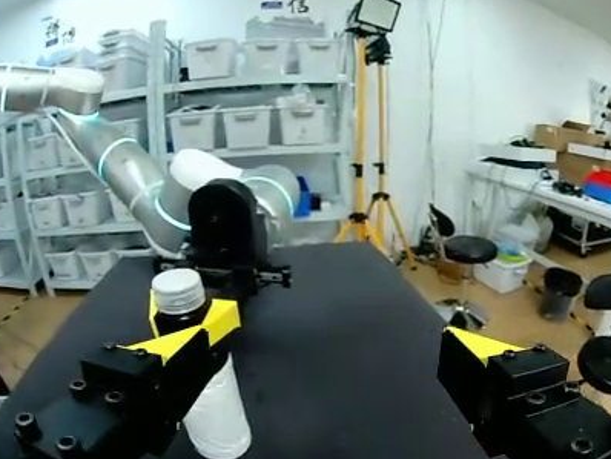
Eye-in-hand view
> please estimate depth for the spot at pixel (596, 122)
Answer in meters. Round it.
The camera sees the spot at pixel (596, 122) at a depth of 2.48 m.
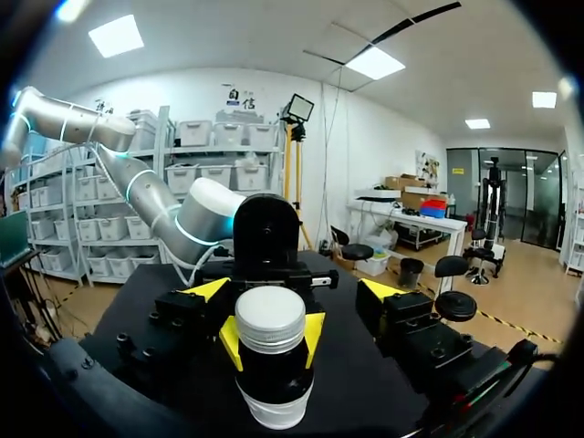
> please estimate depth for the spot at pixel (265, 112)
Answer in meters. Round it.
The camera sees the spot at pixel (265, 112) at a depth of 2.09 m.
